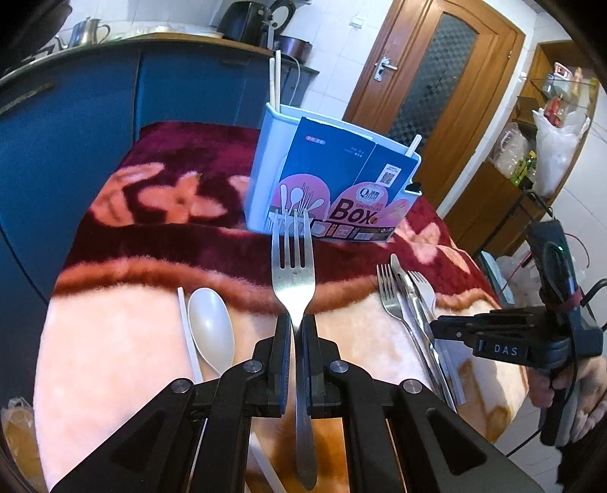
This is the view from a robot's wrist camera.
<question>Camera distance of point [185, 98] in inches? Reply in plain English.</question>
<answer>Point [185, 98] is at a depth of 18.7 in.</answer>
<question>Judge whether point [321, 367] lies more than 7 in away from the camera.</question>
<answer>nope</answer>
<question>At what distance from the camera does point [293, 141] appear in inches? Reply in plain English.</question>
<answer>The depth of point [293, 141] is 6.4 in.</answer>
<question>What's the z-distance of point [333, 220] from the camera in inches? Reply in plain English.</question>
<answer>The distance from the camera to point [333, 220] comes out to 9.0 in.</answer>
